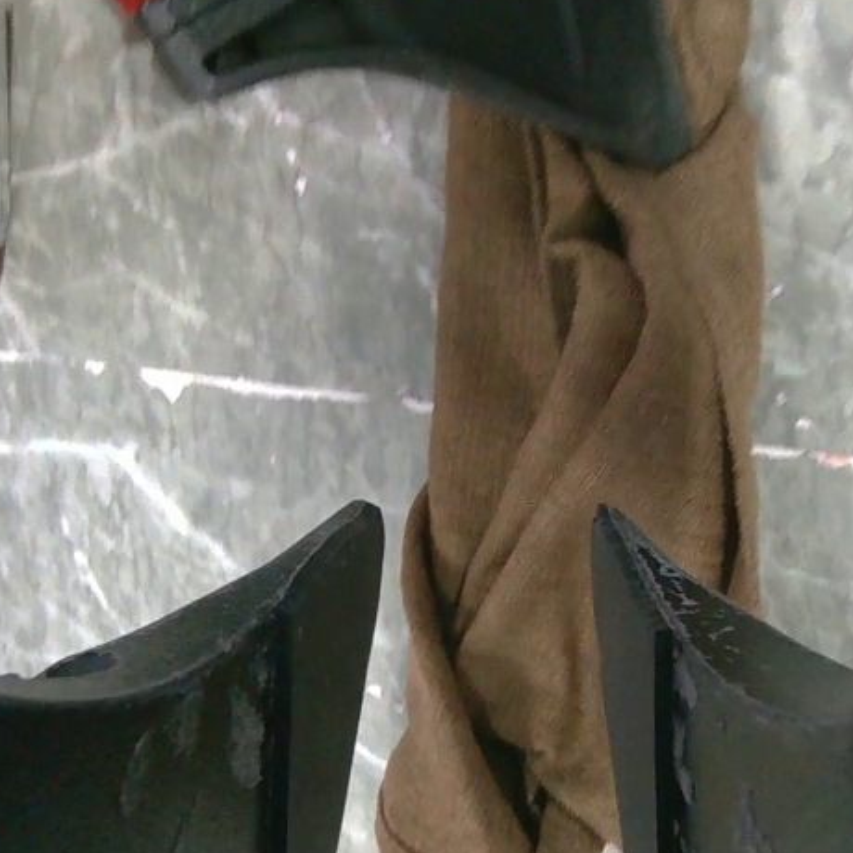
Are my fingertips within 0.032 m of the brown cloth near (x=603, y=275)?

no

